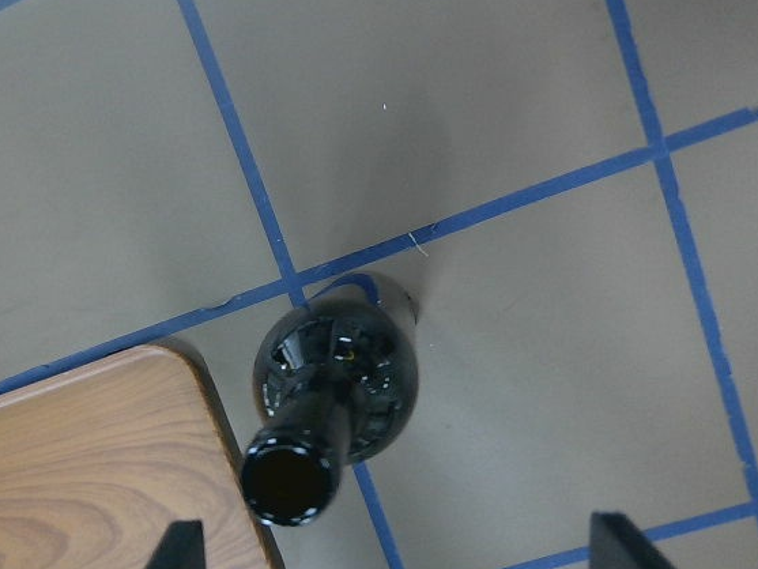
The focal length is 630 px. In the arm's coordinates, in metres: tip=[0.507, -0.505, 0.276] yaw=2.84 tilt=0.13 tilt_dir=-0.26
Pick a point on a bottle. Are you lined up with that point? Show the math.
Bottle: at (310, 399)
Going straight down, the gripper lands at: (410, 398)
Offset right in the image ≈ -0.035 m
Offset up in the image ≈ 0.012 m
Image right, in the arm's axes = (cos(yaw), sin(yaw)) = (cos(2.84), sin(2.84)) = (-0.955, 0.297)
Image up, in the arm's axes = (-sin(yaw), cos(yaw)) = (-0.297, -0.955)
Move = offset right * image right + offset up * image up = -0.035 * (-0.955, 0.297) + 0.012 * (-0.297, -0.955) = (0.030, -0.022) m
New position = tip + move = (0.507, -0.505) + (0.030, -0.022) = (0.537, -0.527) m
Length of the move = sqrt(0.030^2 + (-0.022)^2) = 0.037 m
Lined up (within 0.02 m)? 0.037 >= 0.02, so no
